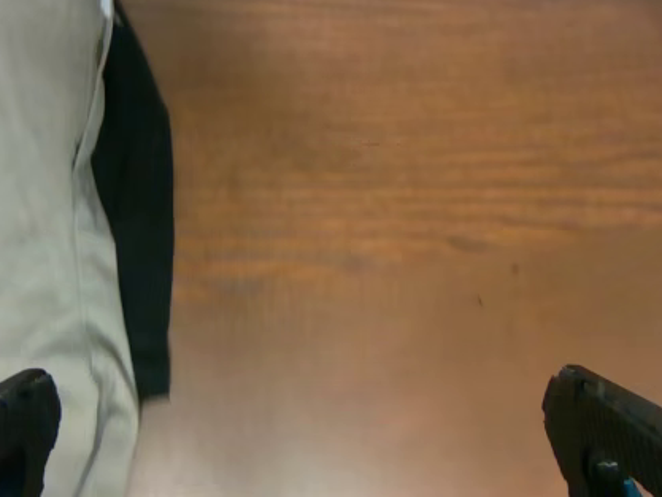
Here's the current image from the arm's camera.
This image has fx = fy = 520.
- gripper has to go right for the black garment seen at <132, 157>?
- No.
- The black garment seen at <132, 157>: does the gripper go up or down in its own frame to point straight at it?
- Down.
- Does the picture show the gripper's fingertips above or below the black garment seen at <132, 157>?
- Below.
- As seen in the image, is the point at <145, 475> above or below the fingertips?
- Below.
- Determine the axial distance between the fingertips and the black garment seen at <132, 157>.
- 23.3 centimeters.
